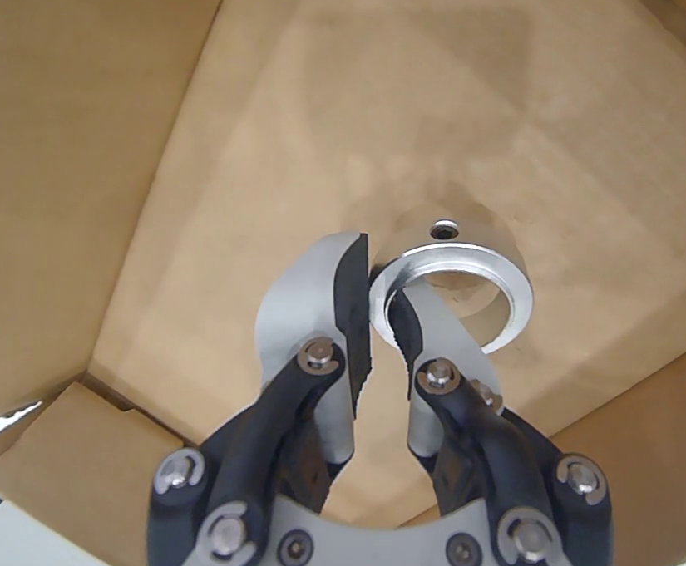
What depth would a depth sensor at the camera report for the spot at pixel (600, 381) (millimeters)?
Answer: The camera is 148mm from the spot at pixel (600, 381).
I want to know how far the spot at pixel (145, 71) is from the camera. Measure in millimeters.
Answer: 127mm, roughly.
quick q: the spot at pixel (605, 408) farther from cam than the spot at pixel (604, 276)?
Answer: Yes
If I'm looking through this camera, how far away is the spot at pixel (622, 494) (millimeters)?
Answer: It's 127mm away.
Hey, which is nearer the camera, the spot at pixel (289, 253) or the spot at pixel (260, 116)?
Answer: The spot at pixel (260, 116), it seems.
